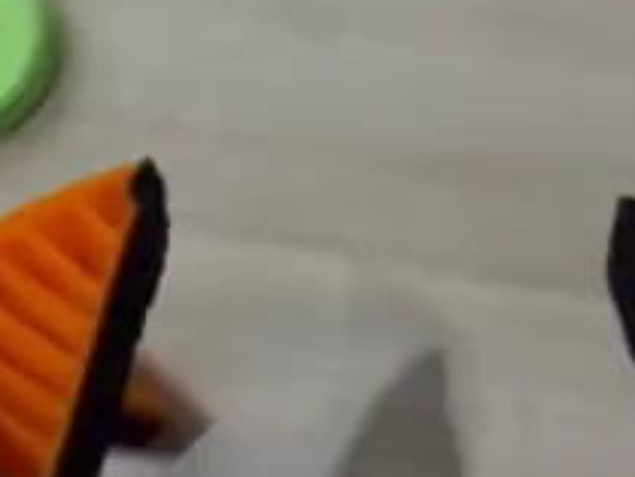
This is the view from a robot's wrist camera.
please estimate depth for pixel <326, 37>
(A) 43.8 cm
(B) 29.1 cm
A
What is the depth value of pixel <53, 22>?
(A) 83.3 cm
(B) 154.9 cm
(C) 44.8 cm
C
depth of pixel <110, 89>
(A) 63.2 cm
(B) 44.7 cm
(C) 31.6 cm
B
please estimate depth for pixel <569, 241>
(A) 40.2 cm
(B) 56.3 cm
A
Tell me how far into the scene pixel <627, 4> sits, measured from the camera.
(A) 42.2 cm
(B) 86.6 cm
A
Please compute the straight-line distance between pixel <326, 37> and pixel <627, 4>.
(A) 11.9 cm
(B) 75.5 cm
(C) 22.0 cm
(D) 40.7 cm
A
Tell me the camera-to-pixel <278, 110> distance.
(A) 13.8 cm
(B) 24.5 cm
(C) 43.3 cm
C
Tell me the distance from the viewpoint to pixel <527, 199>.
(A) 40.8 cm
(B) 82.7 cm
A
